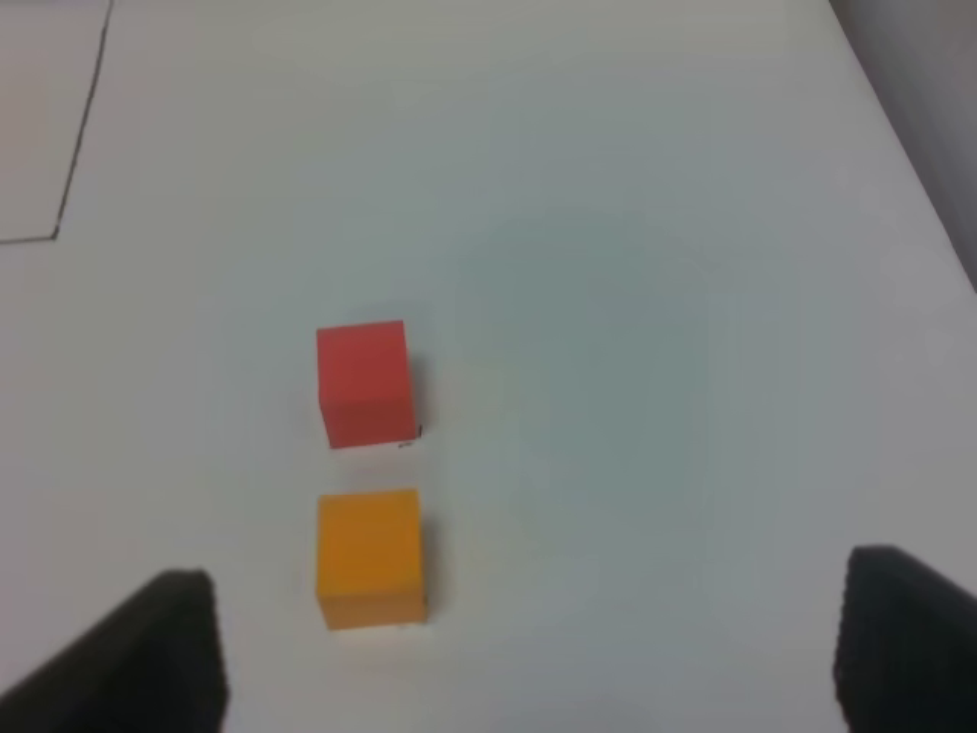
Edge to edge, how wide is the red cube seen at (364, 370)? Measure in centimeters.
About 3.8 centimeters
I'm about to grab the orange cube seen at (371, 568). How wide is it? Measure in centimeters.
About 3.9 centimeters
